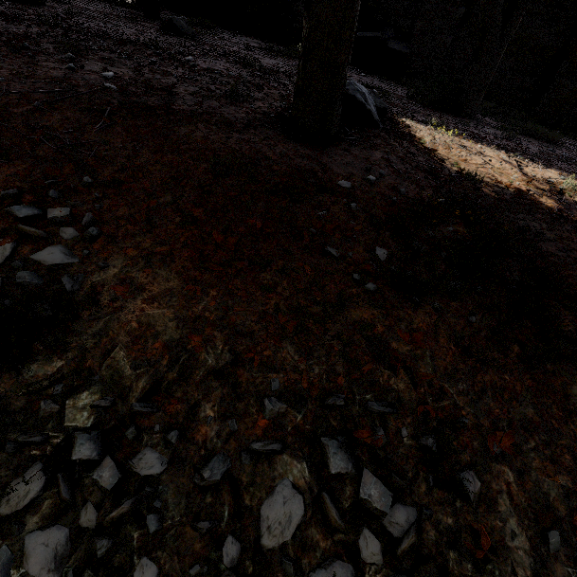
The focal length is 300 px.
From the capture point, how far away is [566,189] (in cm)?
414

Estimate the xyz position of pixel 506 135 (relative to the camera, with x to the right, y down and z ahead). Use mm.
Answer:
(4626, -3264, 6520)

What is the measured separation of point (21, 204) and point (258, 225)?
1.57 metres

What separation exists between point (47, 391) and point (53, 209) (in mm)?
1246

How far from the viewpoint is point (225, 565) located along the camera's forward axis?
1.19 m

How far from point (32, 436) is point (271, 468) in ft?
3.48

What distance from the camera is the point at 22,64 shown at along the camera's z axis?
3.28 metres

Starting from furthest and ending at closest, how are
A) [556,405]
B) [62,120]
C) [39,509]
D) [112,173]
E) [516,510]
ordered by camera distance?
[62,120], [112,173], [556,405], [516,510], [39,509]

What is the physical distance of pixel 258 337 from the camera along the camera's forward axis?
1739 mm

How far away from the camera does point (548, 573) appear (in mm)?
1313

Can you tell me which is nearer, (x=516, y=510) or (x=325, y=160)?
(x=516, y=510)

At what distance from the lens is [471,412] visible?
1.69m

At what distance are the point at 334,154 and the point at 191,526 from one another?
3250mm

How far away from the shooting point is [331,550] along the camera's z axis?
1272mm

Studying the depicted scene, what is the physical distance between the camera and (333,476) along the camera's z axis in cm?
142

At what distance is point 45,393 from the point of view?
56.2 inches

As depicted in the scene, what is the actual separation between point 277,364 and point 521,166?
17.0ft

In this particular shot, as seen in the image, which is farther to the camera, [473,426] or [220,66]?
[220,66]

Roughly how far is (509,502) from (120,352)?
2071 mm

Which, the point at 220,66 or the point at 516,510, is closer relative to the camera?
the point at 516,510

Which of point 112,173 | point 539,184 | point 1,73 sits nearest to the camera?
point 112,173

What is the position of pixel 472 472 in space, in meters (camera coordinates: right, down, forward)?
(0.91, 0.91, 1.51)

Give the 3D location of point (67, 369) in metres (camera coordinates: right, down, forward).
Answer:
(-1.11, 0.40, 1.50)
